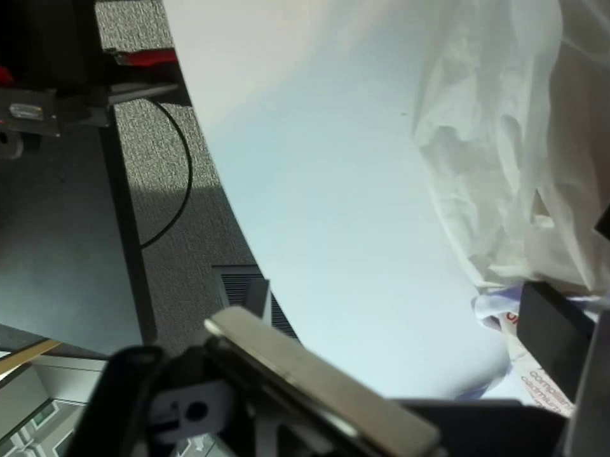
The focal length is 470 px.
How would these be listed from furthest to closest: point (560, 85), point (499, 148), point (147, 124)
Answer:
point (147, 124) → point (499, 148) → point (560, 85)

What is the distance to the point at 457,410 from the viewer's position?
0.301 ft

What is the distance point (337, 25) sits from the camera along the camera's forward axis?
7.41 inches

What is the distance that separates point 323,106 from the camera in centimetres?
20.4

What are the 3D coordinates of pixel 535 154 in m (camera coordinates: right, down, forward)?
(0.066, -0.021, 0.134)

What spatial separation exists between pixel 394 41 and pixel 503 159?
69mm

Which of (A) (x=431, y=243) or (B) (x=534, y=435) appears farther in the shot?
(A) (x=431, y=243)

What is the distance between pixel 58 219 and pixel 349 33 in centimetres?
21.7

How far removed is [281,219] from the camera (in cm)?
23.5

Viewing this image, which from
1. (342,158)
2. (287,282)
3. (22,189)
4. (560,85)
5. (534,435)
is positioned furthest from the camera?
(22,189)

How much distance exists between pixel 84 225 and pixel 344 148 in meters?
0.18

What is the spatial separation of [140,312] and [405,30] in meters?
0.24

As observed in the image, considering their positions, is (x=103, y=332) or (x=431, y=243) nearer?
(x=431, y=243)

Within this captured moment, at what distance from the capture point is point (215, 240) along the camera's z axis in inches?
49.54

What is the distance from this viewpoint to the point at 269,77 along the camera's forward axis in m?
0.21

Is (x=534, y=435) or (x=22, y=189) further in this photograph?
(x=22, y=189)

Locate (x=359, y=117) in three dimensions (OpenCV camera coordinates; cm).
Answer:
(2.3, -4.8, 20.0)

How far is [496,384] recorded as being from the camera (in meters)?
0.22

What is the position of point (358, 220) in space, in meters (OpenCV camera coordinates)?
(0.025, -0.004, 0.220)

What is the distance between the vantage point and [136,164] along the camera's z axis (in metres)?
1.23

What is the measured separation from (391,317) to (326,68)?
123mm

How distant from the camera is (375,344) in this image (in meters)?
0.24

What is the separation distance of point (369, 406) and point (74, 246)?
10.65 inches
